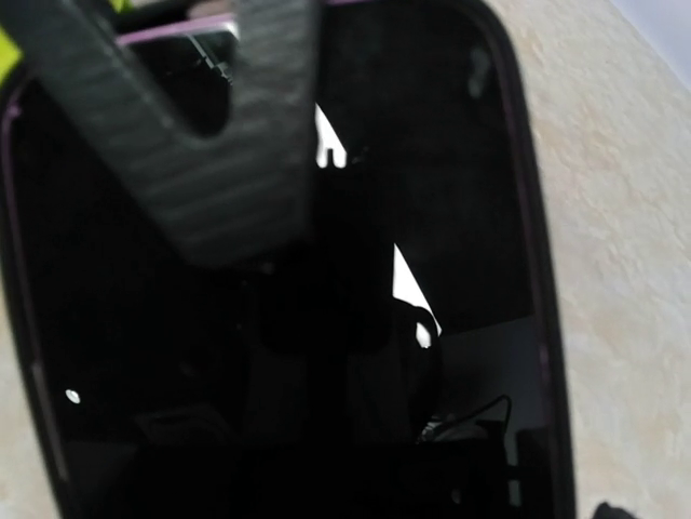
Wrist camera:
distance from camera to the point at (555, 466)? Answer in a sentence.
Along the camera's viewing axis, the point at (555, 466) is 2.8 inches out.
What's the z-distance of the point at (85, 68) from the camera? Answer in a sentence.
Along the camera's viewing axis, the point at (85, 68) is 2.4 inches out.
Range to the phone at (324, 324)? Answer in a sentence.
The camera is separated from the phone at (324, 324) by 2.8 inches.
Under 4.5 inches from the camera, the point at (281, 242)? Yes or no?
Yes
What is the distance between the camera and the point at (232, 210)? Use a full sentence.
The distance between the camera and the point at (232, 210) comes out to 2.6 inches.
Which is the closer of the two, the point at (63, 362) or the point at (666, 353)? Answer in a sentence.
Comparing the point at (63, 362) and the point at (666, 353), the smaller distance from the camera belongs to the point at (63, 362).
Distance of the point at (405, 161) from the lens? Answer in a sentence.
The distance between the lens and the point at (405, 161) is 2.8 inches.
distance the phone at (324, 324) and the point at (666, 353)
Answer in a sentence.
Between the phone at (324, 324) and the point at (666, 353), the distance is 11.6 inches.
